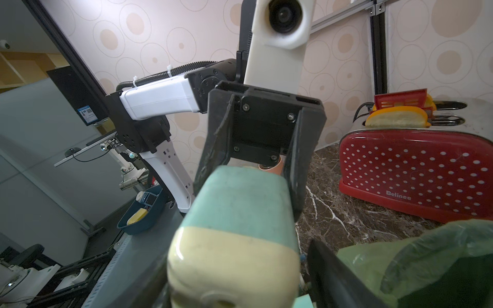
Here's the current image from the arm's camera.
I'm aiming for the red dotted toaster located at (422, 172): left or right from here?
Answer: right
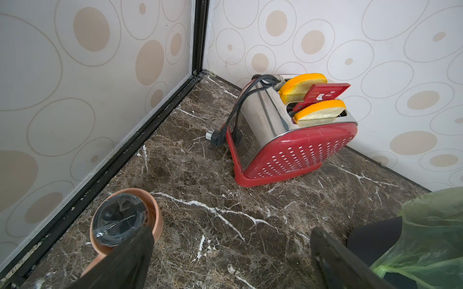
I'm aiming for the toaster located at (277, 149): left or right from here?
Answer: right
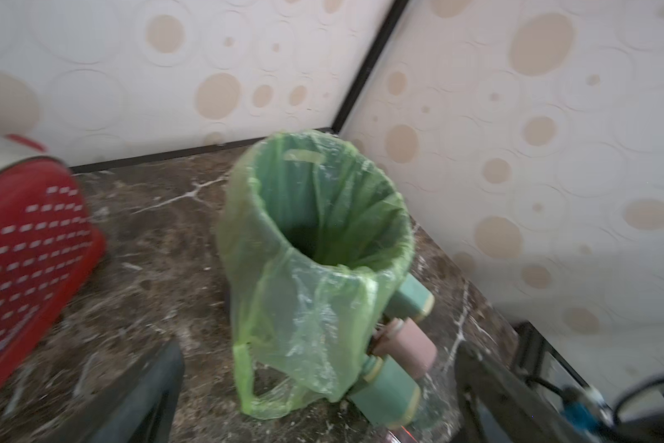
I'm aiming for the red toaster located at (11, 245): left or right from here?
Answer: left
